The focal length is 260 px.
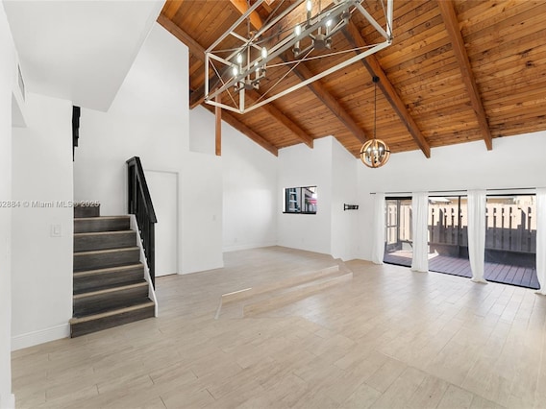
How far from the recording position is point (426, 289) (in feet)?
16.0

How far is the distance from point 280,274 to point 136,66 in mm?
4678

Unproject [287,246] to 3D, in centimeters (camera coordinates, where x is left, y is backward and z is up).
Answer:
(-49, -841, -134)

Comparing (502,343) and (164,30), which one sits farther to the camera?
(164,30)

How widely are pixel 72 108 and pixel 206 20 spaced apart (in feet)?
9.81

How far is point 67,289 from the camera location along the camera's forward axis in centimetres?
293

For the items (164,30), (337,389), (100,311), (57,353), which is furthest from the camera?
(164,30)

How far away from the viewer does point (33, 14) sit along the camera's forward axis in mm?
1801

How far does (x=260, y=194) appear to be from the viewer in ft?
27.9

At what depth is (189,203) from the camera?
5430 millimetres

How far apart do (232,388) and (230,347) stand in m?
0.60

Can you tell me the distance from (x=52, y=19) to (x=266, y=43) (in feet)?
10.9

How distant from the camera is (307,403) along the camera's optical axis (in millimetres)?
1996

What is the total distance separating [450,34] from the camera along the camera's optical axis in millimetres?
3466

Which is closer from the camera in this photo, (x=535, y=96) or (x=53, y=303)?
(x=53, y=303)

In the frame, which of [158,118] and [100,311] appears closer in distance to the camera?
[100,311]

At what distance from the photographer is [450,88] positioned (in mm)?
4473

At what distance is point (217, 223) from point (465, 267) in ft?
20.3

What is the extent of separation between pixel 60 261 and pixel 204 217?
2.83m

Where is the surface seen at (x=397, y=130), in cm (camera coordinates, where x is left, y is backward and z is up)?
(-287, -595, 171)

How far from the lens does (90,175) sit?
453cm

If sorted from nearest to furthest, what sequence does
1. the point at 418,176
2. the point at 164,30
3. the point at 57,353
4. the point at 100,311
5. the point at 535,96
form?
the point at 57,353 < the point at 100,311 < the point at 535,96 < the point at 164,30 < the point at 418,176

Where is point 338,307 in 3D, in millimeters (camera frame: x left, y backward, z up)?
(-1001, -3946, -1563)
